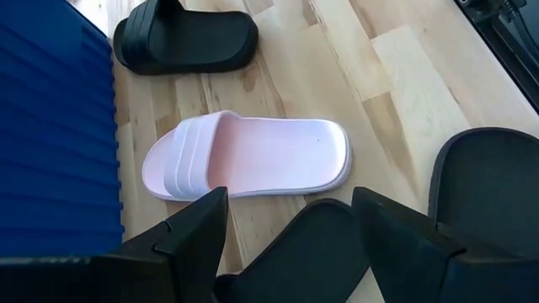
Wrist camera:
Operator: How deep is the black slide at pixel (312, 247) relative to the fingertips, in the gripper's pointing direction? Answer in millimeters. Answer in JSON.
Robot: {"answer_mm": 116}
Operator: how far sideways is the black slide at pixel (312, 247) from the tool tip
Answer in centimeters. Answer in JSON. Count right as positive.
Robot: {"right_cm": 2.8}
